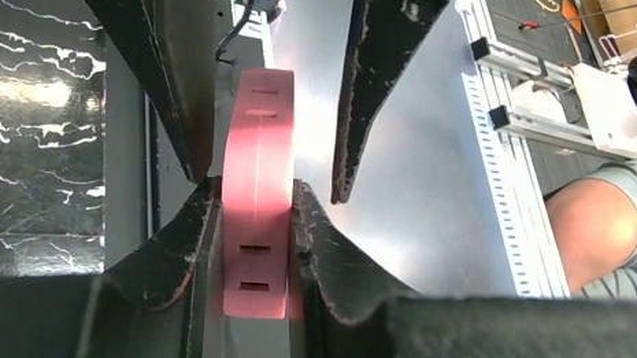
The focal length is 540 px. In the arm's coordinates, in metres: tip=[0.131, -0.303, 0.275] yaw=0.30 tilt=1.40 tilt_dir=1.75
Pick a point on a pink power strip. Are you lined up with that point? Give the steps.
Pink power strip: at (258, 162)
Spot straight below the gripper: (38, 317)
Offset right in the image ≈ -0.014 m (measured parallel to the ground, though from here the point appears right of the landing spot)
Offset up in the image ≈ -0.002 m
Image right, in the arm's axes = (cos(yaw), sin(yaw)) = (cos(0.30), sin(0.30)) = (0.955, 0.296)
Image up, in the arm's axes = (-sin(yaw), cos(yaw)) = (-0.296, 0.955)
Move = offset right × image right + offset up × image up = -0.014 × (0.955, 0.296) + (-0.002) × (-0.296, 0.955) = (-0.013, -0.006) m
New position = tip + move = (0.131, -0.303) + (-0.013, -0.006) = (0.118, -0.309) m
Distance to move = √((-0.013)² + (-0.006)²) = 0.014 m
Lined up (within 0.02 m)? 0.014 < 0.02, so yes
